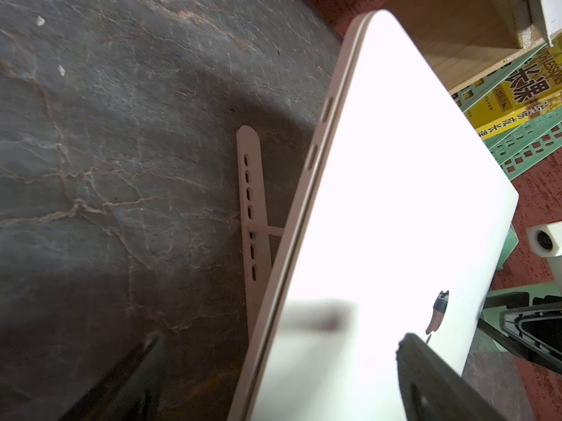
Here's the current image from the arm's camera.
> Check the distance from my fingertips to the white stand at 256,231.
About 0.115 meters from the white stand at 256,231.
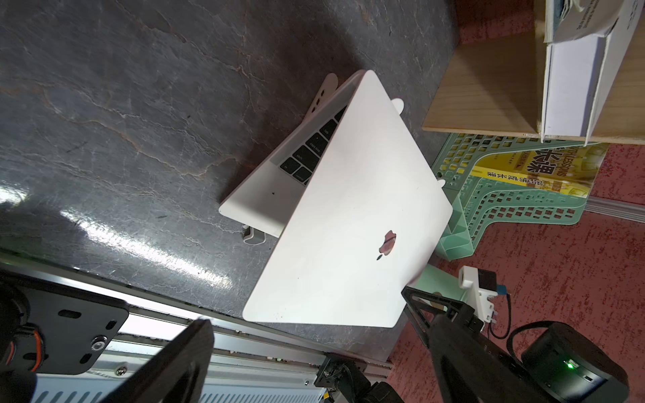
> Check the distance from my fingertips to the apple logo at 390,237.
About 0.201 meters from the apple logo at 390,237.
